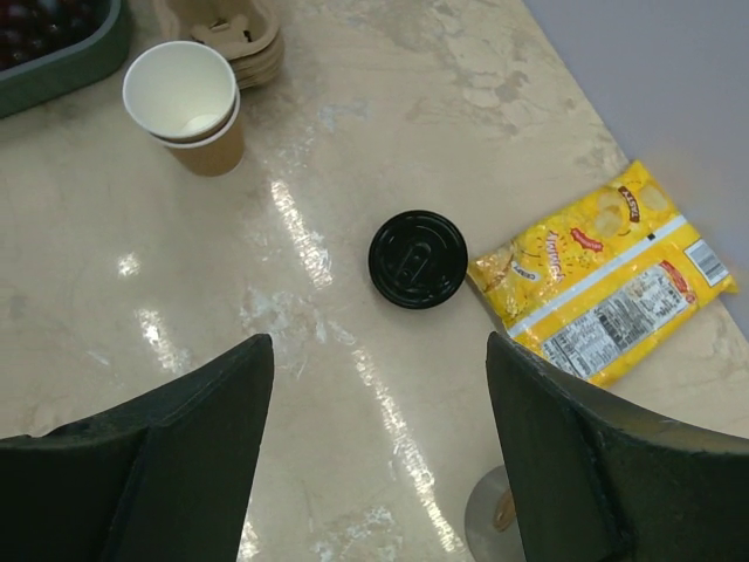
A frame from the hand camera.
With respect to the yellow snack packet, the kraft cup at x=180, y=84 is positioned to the left in the frame.
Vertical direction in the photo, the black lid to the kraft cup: up.
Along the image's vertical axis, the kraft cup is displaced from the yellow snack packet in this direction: up.
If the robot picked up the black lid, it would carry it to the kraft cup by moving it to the left in the frame.
